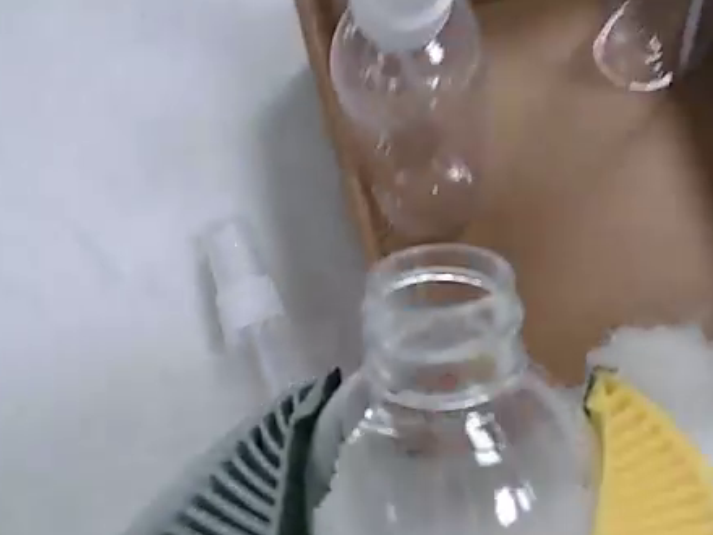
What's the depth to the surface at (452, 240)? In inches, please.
Around 10.0 in
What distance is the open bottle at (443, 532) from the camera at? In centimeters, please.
Around 11.9 cm
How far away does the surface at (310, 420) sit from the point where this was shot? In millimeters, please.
Around 138 mm
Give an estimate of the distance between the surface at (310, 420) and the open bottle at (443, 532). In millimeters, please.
Around 33 mm
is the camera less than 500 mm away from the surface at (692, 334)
Yes
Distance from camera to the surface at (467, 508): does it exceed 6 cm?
Yes
